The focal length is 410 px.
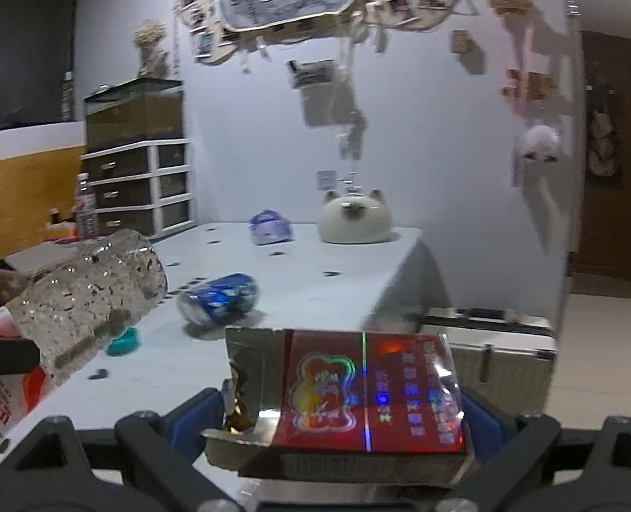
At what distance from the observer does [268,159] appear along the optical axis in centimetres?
118.8

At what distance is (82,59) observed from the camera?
1.372 m

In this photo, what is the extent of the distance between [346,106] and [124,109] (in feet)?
2.201

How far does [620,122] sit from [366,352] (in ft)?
10.777

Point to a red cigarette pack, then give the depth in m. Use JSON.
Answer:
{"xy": [360, 395], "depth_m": 0.117}

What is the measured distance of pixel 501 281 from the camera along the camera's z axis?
100.9 cm

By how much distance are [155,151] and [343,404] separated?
117.0 cm

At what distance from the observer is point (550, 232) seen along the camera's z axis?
0.929 meters

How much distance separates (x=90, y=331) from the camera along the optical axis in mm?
212

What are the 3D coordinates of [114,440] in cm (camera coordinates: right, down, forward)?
(-4.8, 4.2, 8.0)

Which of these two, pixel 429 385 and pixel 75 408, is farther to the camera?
pixel 75 408

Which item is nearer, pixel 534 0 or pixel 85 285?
pixel 85 285

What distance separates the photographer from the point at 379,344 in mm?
132

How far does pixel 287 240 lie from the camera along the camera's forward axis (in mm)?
995

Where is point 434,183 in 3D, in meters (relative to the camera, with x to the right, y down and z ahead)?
(0.305, -0.193, 1.022)

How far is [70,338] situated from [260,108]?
1.071 metres

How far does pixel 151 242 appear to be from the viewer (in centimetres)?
115.0

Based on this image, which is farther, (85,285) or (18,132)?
(18,132)
